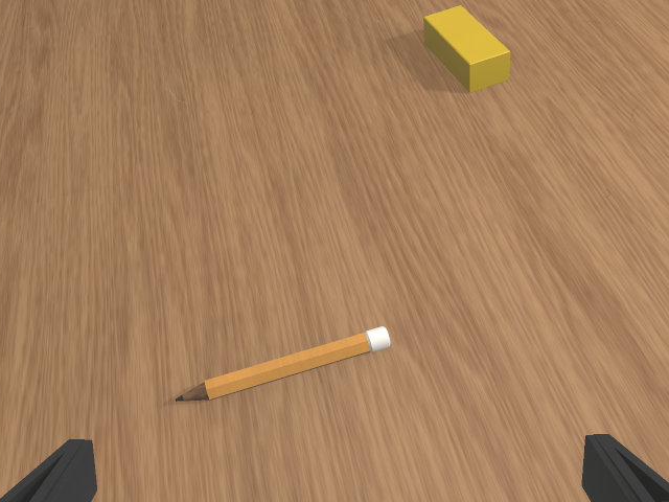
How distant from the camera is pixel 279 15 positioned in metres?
0.530

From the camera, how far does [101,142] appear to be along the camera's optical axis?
0.453 meters

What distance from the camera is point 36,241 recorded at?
0.400 meters

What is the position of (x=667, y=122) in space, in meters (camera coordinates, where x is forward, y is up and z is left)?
(0.402, 0.067, -0.174)

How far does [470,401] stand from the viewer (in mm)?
303

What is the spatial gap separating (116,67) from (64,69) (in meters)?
0.038

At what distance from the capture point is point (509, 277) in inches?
13.52

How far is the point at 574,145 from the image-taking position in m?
0.399

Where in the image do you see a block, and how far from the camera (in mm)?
[466,48], 438 mm

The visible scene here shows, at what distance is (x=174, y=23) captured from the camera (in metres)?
0.541

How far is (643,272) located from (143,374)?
0.222m

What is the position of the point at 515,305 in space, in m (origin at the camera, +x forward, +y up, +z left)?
(0.332, -0.024, -0.078)

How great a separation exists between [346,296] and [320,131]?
0.124 meters

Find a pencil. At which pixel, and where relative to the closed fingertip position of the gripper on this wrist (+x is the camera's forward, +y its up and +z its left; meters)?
(289, 365), offset (0.148, -0.001, 0.020)

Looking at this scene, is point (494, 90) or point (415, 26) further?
point (415, 26)

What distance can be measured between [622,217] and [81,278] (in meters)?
0.262

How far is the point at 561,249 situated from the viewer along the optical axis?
0.351 m

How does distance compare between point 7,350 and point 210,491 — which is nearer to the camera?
point 210,491

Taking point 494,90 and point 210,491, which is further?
point 494,90
